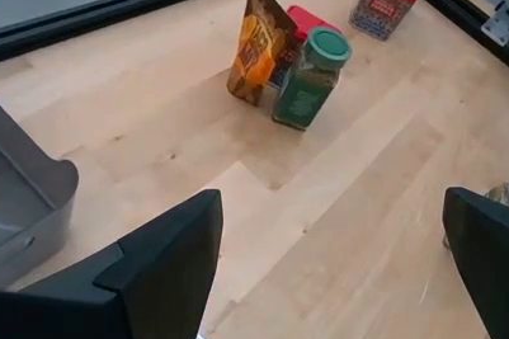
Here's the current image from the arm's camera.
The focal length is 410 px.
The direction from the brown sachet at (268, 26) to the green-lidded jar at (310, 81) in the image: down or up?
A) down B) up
A
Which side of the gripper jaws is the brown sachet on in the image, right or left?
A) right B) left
B
